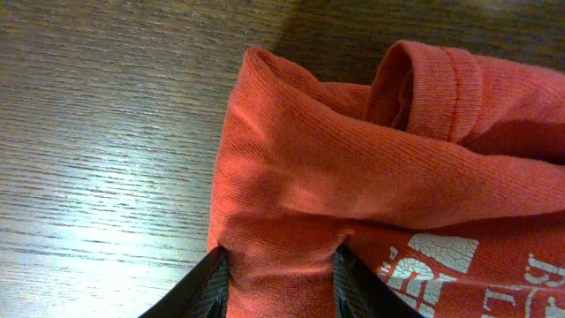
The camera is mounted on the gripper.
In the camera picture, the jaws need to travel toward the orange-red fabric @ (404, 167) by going up.
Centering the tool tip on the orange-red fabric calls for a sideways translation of 3.1 cm to the right.
